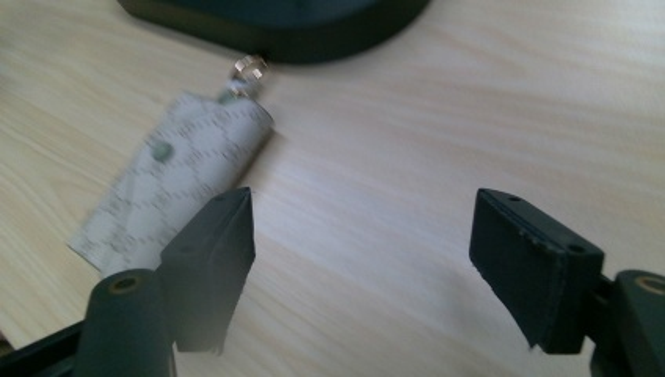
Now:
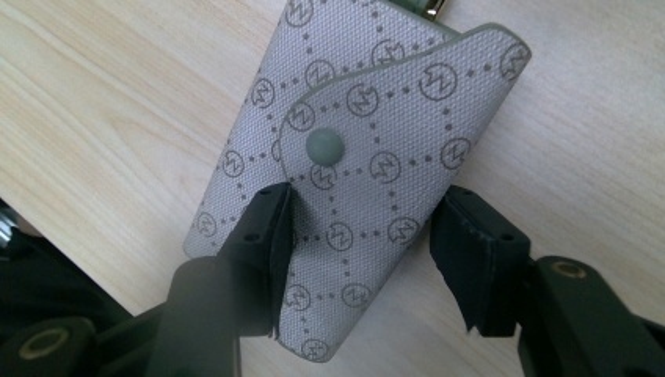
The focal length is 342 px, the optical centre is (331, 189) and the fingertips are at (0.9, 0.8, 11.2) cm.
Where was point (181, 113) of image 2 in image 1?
[103, 174]
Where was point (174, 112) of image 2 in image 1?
[99, 174]
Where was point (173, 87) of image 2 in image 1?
[103, 161]
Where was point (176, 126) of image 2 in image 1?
[98, 182]
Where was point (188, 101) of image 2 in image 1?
[110, 167]
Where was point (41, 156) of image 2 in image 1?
out of view
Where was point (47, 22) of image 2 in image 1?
[39, 139]
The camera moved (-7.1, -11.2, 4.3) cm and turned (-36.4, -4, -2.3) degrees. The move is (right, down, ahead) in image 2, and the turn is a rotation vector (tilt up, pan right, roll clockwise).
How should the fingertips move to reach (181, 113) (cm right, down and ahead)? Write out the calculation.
Same point in image 1: (103, 174)
Lens distortion: small
Without the rotation = (103, 174) rotated by (36.4, 4, 2.3) degrees = (84, -92)
Disparity in y = -92 - 113 = -205 px
Pixels from centre = -92 - 189 = -281 px
Depth = (focal length · move down - pixels from centre · move ahead) / disparity = (342 · (-11.2) - (-281) · 4.3) / (-205) = (-3830.4 - (-1208.3)) / (-205) = -2622.1 / (-205) = 12.8 cm
Right of the camera = (x - centre x) · depth / focal length = (181 - 331) · 12.8 / 342 = -5.6 cm
Down from the camera = (y - centre y) · depth / focal length = (113 - 189) · 12.8 / 342 = -2.8 cm
Offset = (right, down, depth) - fingertips = (-5.6, -2.8, 12.8) - (0.9, 0.8, 11.2) = (-6.5, -3.6, 1.6) cm
Between the fingers? no
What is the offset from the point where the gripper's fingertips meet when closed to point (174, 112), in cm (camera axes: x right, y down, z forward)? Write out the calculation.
Same point in image 1: (99, 174)
Lens distortion: small
Without the rotation = (99, 174) rotated by (36.4, 4, 2.3) degrees = (79, -92)
Disparity in y = -92 - 112 = -204 px
Pixels from centre = -92 - 189 = -281 px
Depth = (focal length · move down - pixels from centre · move ahead) / disparity = (342 · (-11.2) - (-281) · 4.3) / (-204) = (-3830.4 - (-1208.3)) / (-204) = -2622.1 / (-204) = 12.9 cm
Right of the camera = (x - centre x) · depth / focal length = (174 - 331) · 12.9 / 342 = -5.9 cm
Down from the camera = (y - centre y) · depth / focal length = (112 - 189) · 12.9 / 342 = -2.9 cm
Offset = (right, down, depth) - fingertips = (-5.9, -2.9, 12.9) - (0.9, 0.8, 11.2) = (-6.8, -3.7, 1.7) cm
Between the fingers? no
